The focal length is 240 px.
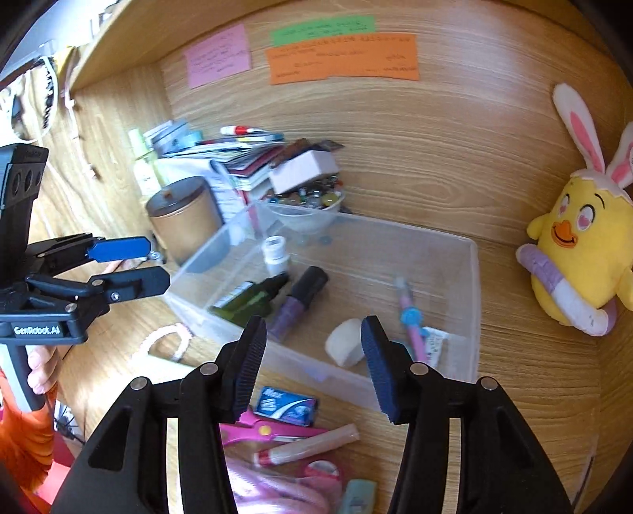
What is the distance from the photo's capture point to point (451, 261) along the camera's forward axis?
22.0cm

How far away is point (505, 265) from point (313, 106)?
1.135 ft

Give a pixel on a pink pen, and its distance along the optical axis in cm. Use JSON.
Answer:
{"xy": [410, 312], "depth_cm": 21.6}

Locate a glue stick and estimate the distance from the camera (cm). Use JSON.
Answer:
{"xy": [309, 447], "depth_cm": 14.1}

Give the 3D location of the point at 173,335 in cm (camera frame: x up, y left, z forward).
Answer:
(-8.6, 16.4, 25.0)

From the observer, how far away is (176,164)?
283 millimetres

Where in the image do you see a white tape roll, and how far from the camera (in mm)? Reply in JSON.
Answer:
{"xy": [346, 342], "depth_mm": 185}

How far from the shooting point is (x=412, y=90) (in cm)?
22.4

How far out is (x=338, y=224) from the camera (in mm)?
259

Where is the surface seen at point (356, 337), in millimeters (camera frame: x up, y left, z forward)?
(-59, -35, 185)

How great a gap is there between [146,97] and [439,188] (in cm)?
54.8

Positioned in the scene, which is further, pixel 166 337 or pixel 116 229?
pixel 116 229

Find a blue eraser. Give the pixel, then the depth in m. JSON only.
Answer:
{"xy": [287, 403], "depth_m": 0.180}

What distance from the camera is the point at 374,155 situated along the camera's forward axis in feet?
1.007

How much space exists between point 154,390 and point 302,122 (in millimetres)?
360

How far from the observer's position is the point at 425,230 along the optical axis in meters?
0.217

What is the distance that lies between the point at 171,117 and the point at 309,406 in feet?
1.838

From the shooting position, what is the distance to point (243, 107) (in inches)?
13.09

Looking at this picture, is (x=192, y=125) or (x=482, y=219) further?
(x=192, y=125)

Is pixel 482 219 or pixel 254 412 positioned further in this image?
pixel 482 219

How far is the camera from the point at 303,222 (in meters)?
0.284
